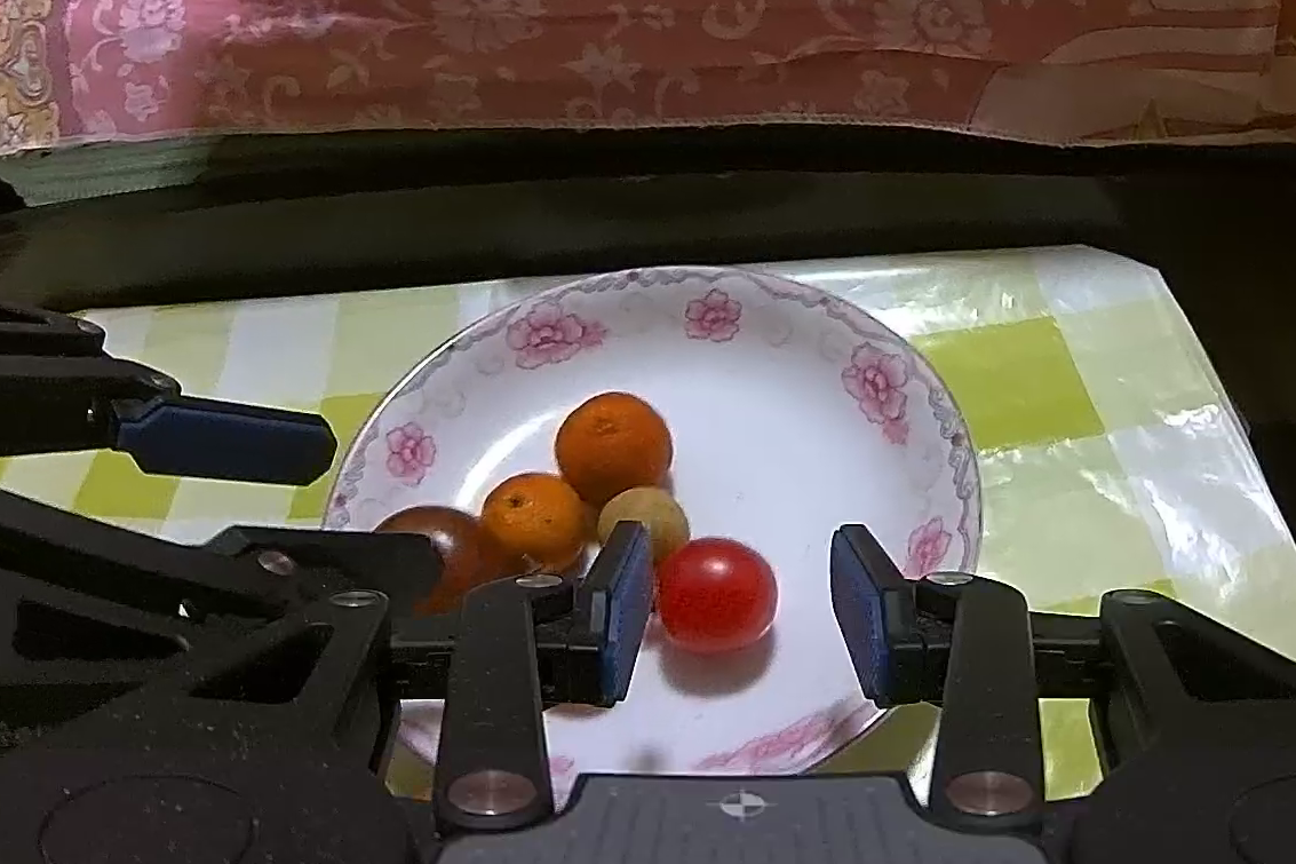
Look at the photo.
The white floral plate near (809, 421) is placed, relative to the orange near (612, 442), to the right in this shot.
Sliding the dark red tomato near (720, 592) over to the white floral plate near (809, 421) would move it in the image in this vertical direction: up.
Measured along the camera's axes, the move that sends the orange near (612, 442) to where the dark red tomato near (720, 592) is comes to 31mm right, 32mm down and 36mm back.
